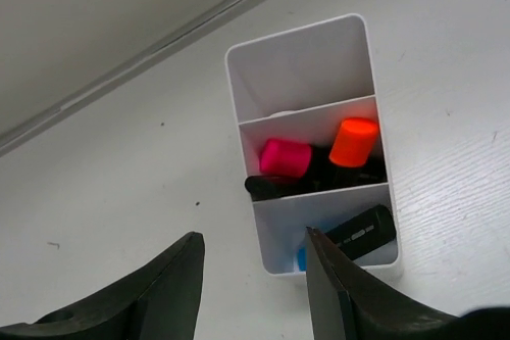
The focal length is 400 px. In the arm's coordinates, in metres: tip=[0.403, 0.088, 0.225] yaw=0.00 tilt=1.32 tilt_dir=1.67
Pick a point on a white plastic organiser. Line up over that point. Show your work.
White plastic organiser: pixel (299, 81)
Going straight down, the gripper lands at: (355, 306)
Gap right in the image ≈ -0.008 m
Gap up in the image ≈ 0.152 m
Image right, in the arm's axes = (cos(yaw), sin(yaw)) = (cos(0.00), sin(0.00)) = (1.000, 0.000)
Image up, in the arm's axes = (-sin(yaw), cos(yaw)) = (0.000, 1.000)
Move = gap right × image right + gap up × image up = -0.008 × (1.000, 0.000) + 0.152 × (0.000, 1.000) = (-0.008, 0.152) m
New position = tip + move = (0.403, 0.088) + (-0.008, 0.152) = (0.395, 0.240) m
Distance to move = √((-0.008)² + 0.152²) = 0.152 m
Lined up before moving (within 0.02 m)? 0.152 ≥ 0.02, so no
